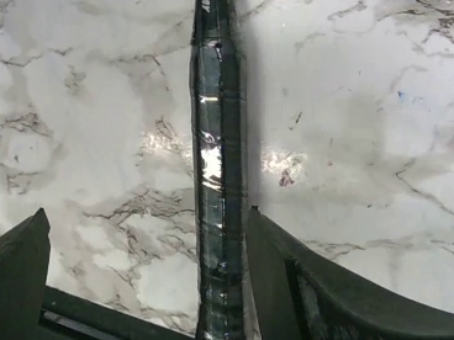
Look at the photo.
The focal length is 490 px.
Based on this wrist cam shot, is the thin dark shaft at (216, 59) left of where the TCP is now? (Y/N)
N

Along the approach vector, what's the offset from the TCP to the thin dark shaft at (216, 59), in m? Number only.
0.094

